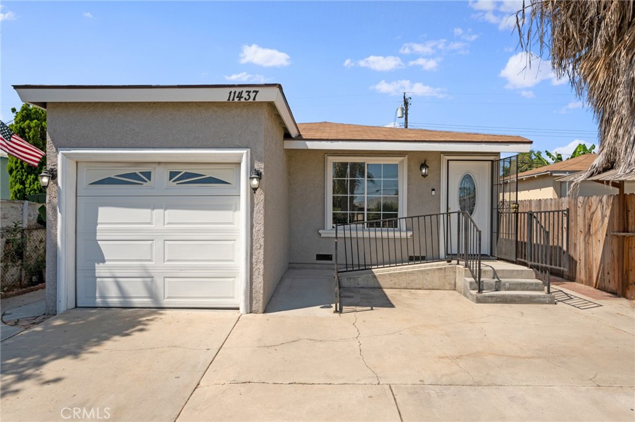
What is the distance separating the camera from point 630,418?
2.95 m

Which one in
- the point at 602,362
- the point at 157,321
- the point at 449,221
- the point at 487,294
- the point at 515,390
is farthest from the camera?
the point at 449,221

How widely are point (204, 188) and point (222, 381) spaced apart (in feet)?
10.2

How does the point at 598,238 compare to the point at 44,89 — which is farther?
the point at 598,238

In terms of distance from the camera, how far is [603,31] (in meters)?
6.07

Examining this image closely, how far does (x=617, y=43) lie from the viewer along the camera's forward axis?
6094mm

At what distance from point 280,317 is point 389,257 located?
3.69m

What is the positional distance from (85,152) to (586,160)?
16.2 metres

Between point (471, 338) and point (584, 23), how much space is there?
18.5 ft

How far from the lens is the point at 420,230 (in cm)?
873

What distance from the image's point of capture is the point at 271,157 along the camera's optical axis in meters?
6.28

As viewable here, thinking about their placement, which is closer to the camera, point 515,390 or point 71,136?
point 515,390

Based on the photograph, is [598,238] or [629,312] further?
[598,238]

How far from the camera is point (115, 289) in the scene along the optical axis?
5820 mm

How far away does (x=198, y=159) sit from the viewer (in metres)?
5.68

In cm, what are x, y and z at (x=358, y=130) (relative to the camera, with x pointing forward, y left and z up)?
(1002, -109, 213)

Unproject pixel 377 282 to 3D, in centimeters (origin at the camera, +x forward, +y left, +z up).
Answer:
(734, -117, -138)

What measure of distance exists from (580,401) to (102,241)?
6242 millimetres

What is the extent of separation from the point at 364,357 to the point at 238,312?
2.29 m

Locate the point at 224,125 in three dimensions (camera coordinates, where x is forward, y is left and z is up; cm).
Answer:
(556, 137, 126)

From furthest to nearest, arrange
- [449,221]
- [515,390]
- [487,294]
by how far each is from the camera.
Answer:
[449,221]
[487,294]
[515,390]

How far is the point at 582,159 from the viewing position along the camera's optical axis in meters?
14.8

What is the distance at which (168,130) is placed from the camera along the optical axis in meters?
5.59
